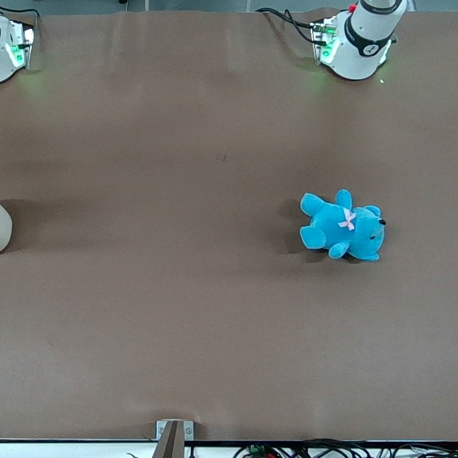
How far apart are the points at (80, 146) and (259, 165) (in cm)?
49.1
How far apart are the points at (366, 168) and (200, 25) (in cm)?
64.6
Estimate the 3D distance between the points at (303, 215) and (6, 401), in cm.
83.4
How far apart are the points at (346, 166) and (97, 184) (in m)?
0.667
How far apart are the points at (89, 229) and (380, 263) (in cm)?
72.6
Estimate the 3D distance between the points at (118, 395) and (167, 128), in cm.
69.7
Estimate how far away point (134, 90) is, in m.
1.272
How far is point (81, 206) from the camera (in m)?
1.155
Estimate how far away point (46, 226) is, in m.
1.140
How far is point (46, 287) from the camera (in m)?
1.081
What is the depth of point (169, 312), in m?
1.056
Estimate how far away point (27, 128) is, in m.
1.238
